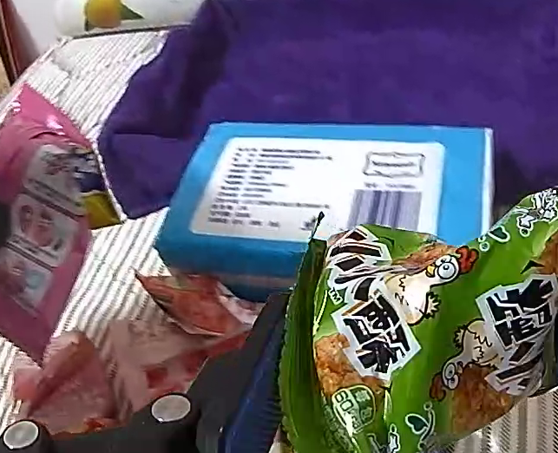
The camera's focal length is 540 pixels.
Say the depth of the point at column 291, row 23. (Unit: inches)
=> 17.6 in
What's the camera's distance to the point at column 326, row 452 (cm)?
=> 10.3 cm
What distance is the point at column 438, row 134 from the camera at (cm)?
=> 25.1 cm
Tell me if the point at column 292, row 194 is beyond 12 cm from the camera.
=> yes
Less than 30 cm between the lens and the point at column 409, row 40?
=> no
